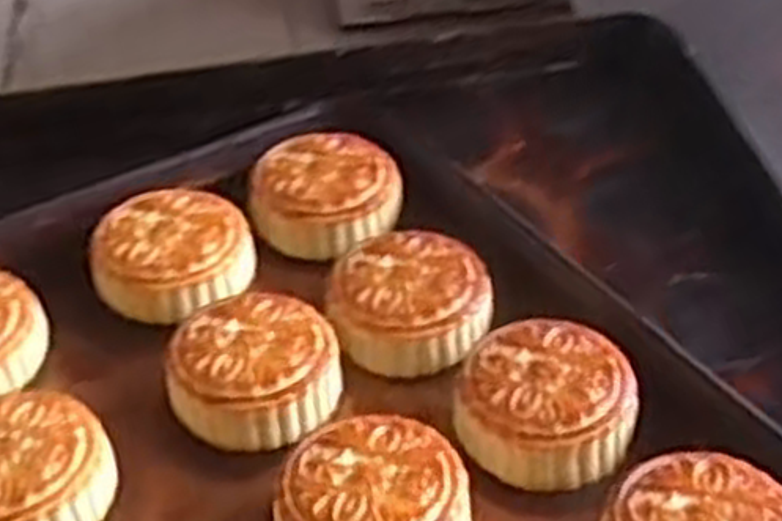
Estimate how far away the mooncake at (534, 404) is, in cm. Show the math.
Edges: (451, 404), (639, 404)
Real span ≈ 7.9 cm
Apparent span = 639 − 451 = 188 px
Focal length ≈ 1220 px
Distance from the camera = focal length × real span ÷ apparent span = 1220 × 7.9 ÷ 188 = 51.3 cm
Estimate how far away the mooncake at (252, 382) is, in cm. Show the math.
Edges: (164, 371), (342, 371)
Real span ≈ 7.7 cm
Apparent span = 342 − 164 = 178 px
Distance from the camera = focal length × real span ÷ apparent span = 1220 × 7.7 ÷ 178 = 52.8 cm
